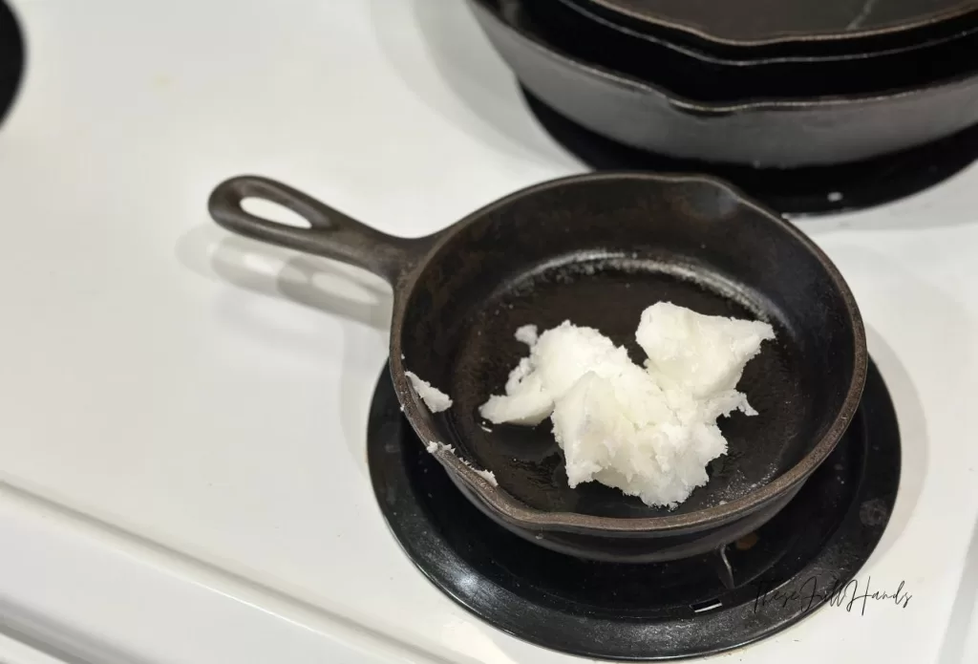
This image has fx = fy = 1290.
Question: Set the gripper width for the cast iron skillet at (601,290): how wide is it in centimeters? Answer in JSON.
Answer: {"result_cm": 13.8}

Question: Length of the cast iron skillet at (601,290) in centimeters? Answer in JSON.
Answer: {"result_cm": 24.3}

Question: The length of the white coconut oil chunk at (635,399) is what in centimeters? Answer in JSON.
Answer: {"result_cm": 10.0}

